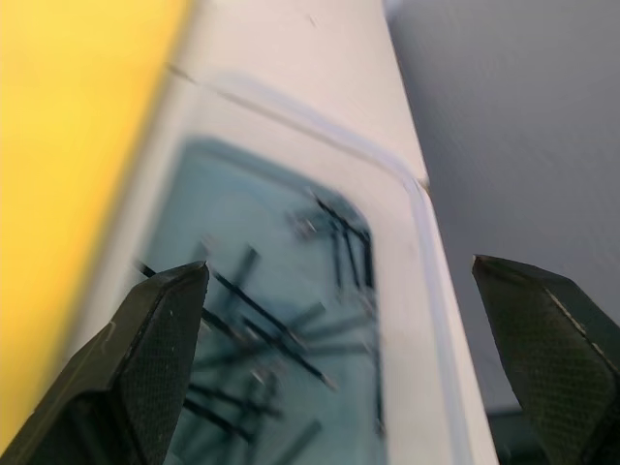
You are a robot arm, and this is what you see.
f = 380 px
<question>From this vantage point, how far off is the surface at x=287, y=264, in cm? Number only.</question>
<answer>20</answer>
<question>i need the depth for the matches seen at x=290, y=329
[cm] Number only.</question>
<answer>18</answer>
<question>I want to know how far the surface at x=180, y=28 is from the camera. [cm] Number only.</question>
<answer>25</answer>
<question>Determine the distance from the matches seen at x=290, y=329 to the surface at x=180, y=28. [cm] Number only.</question>
<answer>21</answer>
<question>Tell me the distance from the viewpoint to the surface at x=187, y=24. [cm] Number only.</question>
<answer>26</answer>
<question>Distance of the surface at x=51, y=312 from the lens, in cm? Number only.</question>
<answer>13</answer>
